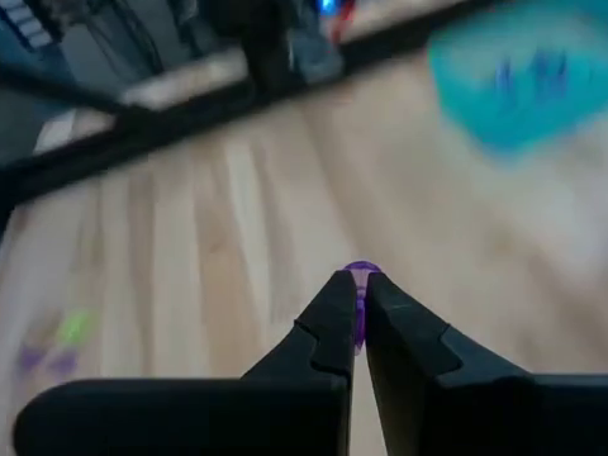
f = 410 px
| distance the teal bin near [552, 69] to the surface at [319, 193] (metres) | 0.28 |
| the surface at [342, 237] depth (from camera) (metres) | 0.35 |
| the teal bin near [552, 69] camera range (metres) | 0.41 |
| the surface at [286, 252] distance from viewpoint (metres) | 0.36 |
| the surface at [119, 253] camera range (metres) | 0.42 |
